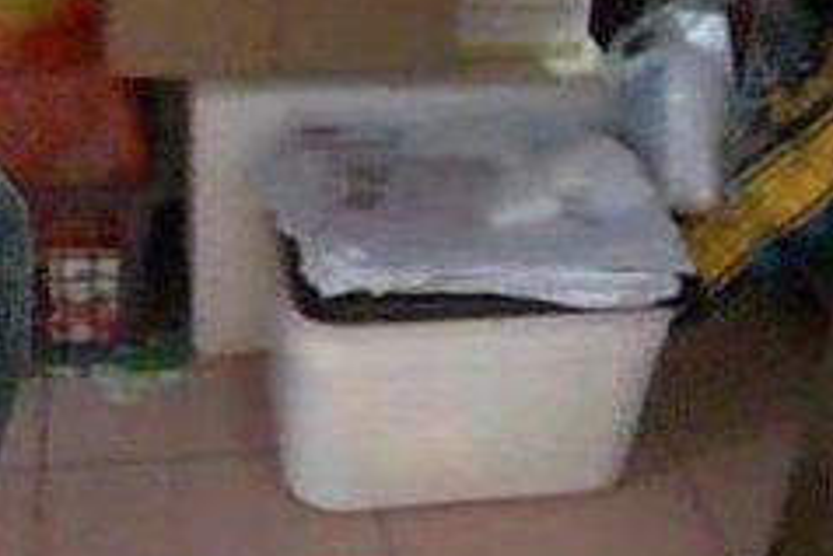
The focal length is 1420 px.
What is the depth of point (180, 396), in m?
1.272
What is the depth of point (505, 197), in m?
1.131
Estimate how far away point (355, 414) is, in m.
1.103
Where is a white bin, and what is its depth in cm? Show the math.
Position in the image: (400, 414)
Edge pixels: (275, 388), (638, 422)
Size in pixels = sqrt((638 - 275)^2 + (422 - 388)^2) = 365 px
True size ≈ 30.0 cm
Depth = focal length * true size / size in pixels = 1420 * 30.0 / 365 = 116.7 cm
